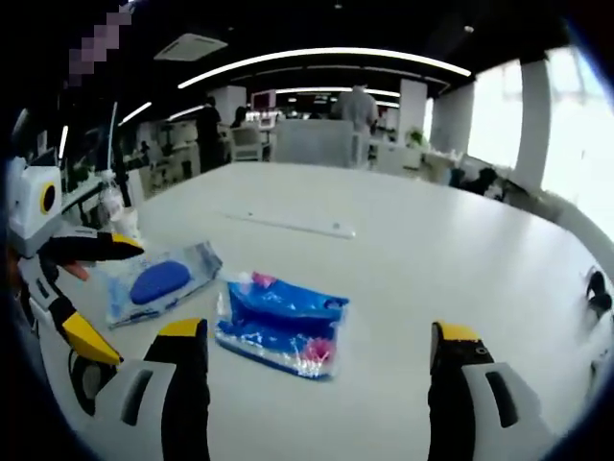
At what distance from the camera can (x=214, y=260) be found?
269 millimetres

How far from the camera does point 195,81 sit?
10.833ft

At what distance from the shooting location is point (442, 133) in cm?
400.7

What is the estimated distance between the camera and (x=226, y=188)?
2.043 ft

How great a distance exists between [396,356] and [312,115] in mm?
3379

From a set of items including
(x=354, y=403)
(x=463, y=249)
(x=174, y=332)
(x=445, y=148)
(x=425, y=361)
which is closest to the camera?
(x=174, y=332)

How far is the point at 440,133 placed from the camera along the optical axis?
13.514ft

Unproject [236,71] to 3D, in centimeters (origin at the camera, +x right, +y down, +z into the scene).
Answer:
(-204.4, -419.1, 367.8)

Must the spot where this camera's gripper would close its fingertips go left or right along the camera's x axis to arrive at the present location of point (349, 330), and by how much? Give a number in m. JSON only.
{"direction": "right", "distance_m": 0.026}

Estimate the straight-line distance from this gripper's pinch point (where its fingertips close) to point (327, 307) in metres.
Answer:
0.102

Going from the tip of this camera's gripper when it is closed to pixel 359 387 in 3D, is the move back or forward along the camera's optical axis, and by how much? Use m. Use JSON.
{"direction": "forward", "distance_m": 0.020}

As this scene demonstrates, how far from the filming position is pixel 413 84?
3729mm

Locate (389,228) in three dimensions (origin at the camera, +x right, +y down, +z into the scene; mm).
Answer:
(156, -14, 414)

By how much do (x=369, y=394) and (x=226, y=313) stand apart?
6.61 inches

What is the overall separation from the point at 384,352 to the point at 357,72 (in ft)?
19.546

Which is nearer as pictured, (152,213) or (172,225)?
(172,225)

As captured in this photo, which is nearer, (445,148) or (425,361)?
(425,361)

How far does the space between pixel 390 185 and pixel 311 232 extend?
1.497 ft

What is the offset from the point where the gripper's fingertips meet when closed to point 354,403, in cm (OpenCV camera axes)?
(2.3, 9.6, 0.5)

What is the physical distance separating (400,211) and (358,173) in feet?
1.280

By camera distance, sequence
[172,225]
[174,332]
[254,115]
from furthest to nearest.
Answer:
[254,115] → [172,225] → [174,332]

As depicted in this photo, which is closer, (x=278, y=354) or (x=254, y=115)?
(x=278, y=354)

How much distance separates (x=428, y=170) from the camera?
409.5 centimetres

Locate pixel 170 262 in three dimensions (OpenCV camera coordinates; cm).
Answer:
(-23.9, 4.6, 26.9)

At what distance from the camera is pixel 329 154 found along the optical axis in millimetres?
1148

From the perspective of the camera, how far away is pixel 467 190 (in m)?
1.759

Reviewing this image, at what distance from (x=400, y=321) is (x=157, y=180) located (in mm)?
4836
